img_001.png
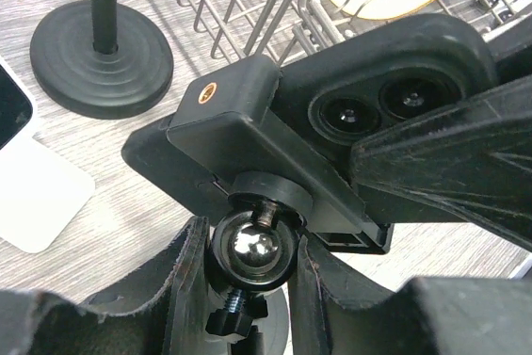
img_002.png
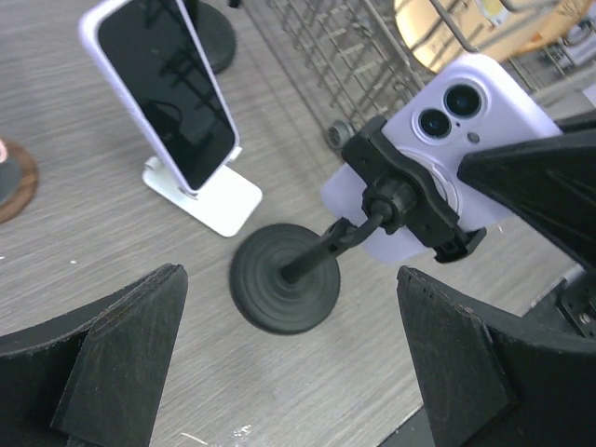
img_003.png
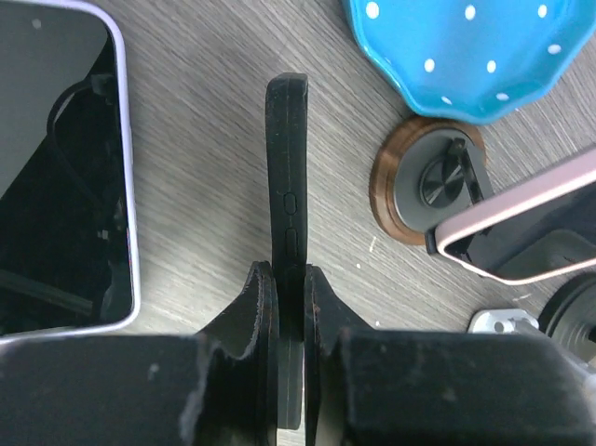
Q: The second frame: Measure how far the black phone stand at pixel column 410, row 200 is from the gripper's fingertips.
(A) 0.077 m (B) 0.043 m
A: (A)
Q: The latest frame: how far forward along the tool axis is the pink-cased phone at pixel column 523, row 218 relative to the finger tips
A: 0.019 m
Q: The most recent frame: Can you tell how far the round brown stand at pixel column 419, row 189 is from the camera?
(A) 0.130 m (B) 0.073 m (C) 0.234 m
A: (C)
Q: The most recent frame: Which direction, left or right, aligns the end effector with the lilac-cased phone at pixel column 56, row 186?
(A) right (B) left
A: (B)
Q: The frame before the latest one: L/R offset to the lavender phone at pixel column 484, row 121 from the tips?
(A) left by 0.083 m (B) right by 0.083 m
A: (B)
